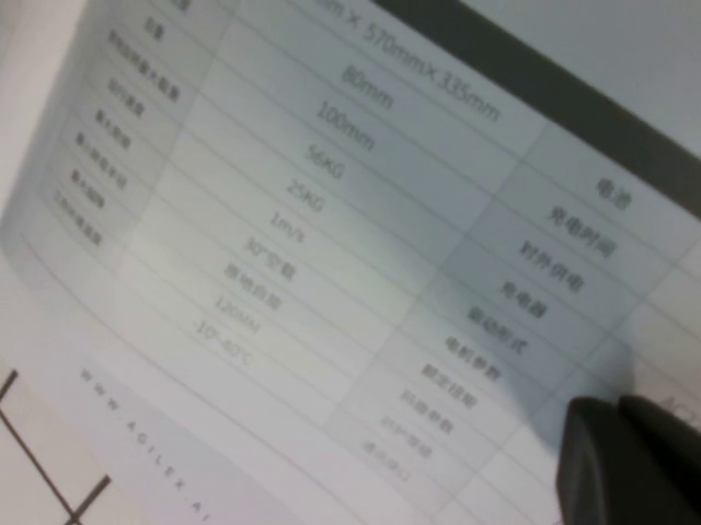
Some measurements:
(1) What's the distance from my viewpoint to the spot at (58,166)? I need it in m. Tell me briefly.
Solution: About 0.162 meters from the camera.
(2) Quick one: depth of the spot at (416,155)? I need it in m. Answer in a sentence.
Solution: It's 0.124 meters away.
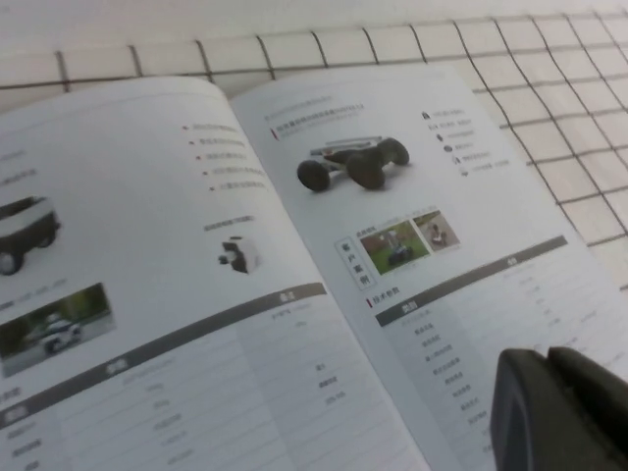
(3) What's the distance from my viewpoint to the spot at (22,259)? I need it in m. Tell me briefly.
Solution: About 0.302 meters from the camera.
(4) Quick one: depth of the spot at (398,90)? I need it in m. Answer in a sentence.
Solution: It's 0.474 meters away.
